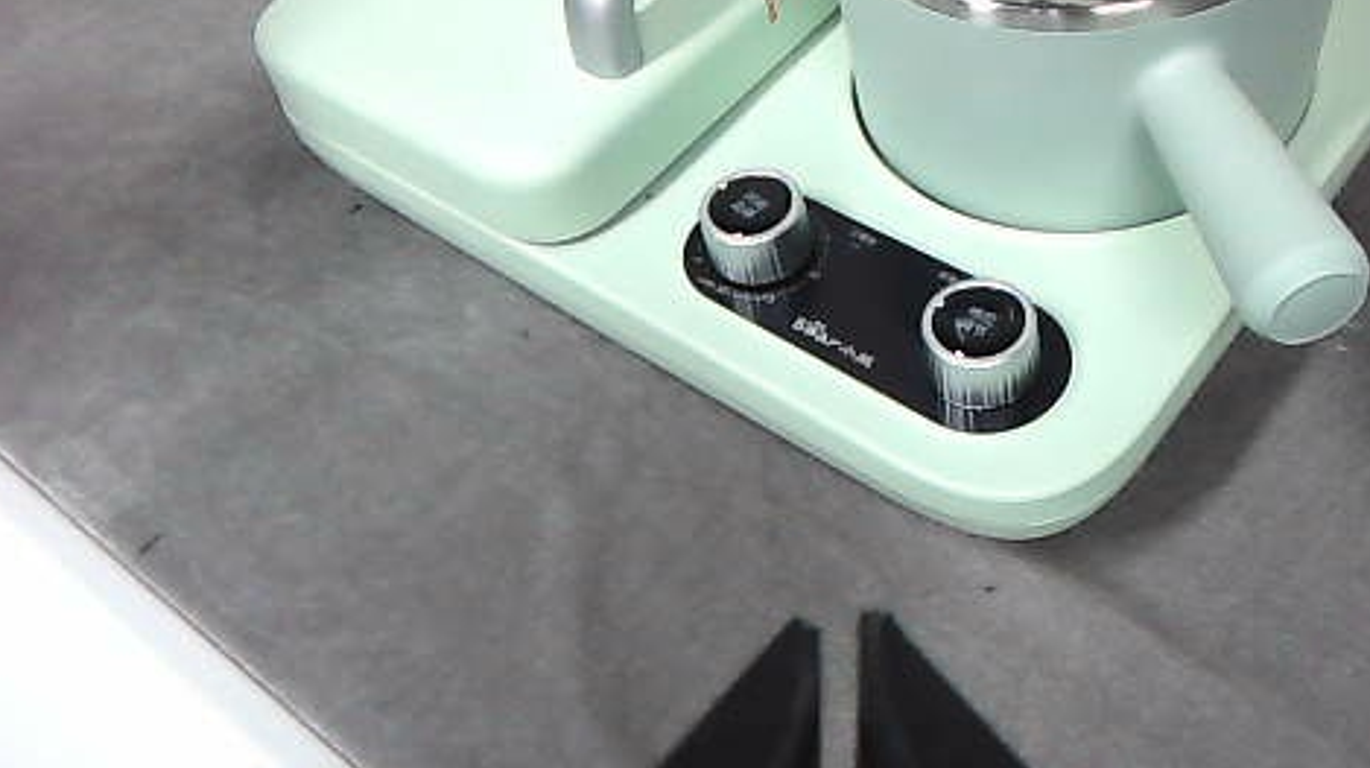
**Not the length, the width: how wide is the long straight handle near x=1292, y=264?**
2.7 centimetres

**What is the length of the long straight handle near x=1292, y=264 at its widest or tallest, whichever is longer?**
8.6 centimetres

